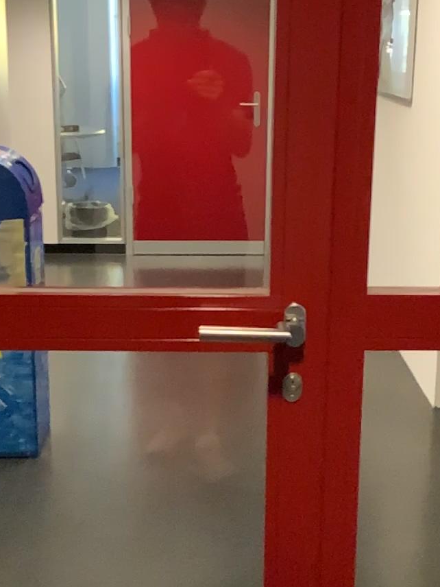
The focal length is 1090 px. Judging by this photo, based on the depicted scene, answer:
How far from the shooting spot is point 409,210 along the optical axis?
4.33 meters

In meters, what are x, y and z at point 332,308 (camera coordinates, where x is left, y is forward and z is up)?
(-0.17, 1.68, -0.02)

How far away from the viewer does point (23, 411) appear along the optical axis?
3.96 m

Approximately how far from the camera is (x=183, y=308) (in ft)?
5.55

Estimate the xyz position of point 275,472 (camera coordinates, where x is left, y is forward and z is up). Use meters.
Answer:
(-0.09, 1.76, -0.29)

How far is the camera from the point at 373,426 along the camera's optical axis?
421 centimetres

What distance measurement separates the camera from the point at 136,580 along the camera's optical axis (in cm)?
307

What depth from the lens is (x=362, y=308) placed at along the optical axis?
5.52 feet

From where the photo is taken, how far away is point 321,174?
1.63 m

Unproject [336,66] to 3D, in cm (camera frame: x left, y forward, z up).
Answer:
(-17, 160, 33)

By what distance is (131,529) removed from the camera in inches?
134

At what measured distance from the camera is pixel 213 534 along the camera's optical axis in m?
3.38
